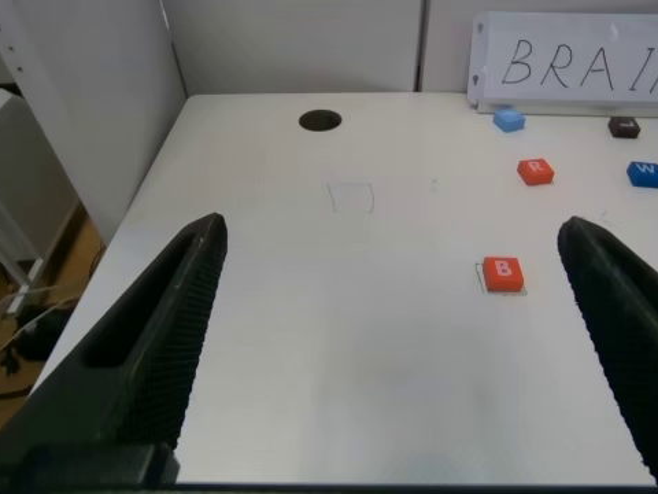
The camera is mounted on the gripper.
(1) Between the spot at pixel (19,103) and the spot at pixel (144,408), how far is it?
A: 3.2 feet
B: 7.5 feet
C: 11.4 feet
D: 4.9 feet
Solution: D
(2) Compare the depth of the spot at pixel (144,408) and the spot at pixel (73,258). Which is farther?
A: the spot at pixel (144,408)
B: the spot at pixel (73,258)
Solution: B
(3) Of the spot at pixel (19,103) and the spot at pixel (62,195), which sits deeper in the scene?
A: the spot at pixel (19,103)
B: the spot at pixel (62,195)
Solution: B
(4) How far from the camera would you say the spot at pixel (172,47) is?
A: 4.5 feet
B: 2.1 feet
Solution: B
(5) How much farther off is the spot at pixel (41,207) than the spot at pixel (141,128)?
A: 9.4 feet
B: 2.7 feet
C: 5.0 feet
Solution: B
(6) What's the straight distance from the spot at pixel (172,47) over to the spot at pixel (62,195)?
A: 6.6 feet
B: 1.7 feet
C: 0.9 feet
D: 3.4 feet
Solution: D
(7) I want to know how far the spot at pixel (73,258) is from the spot at pixel (41,207).
Solution: 0.6 feet
